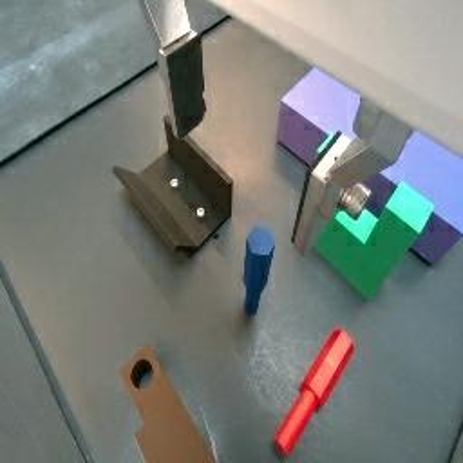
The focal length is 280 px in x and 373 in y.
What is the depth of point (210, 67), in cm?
48.8
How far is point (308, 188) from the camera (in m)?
0.114
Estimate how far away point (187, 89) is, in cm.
13.0
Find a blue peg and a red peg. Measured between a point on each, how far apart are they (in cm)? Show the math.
Blue peg: pixel (257, 268), depth ≈ 22.8 cm
Red peg: pixel (317, 391), depth ≈ 24.6 cm
Difference in the image plane ≈ 9.9 cm
Depth difference = 24.6 - 22.8 = 1.8 cm
Straight-line distance = sqrt(difference in the image plane^2 + depth difference^2) = sqrt(9.9^2 + 1.8^2) = 10.1 cm
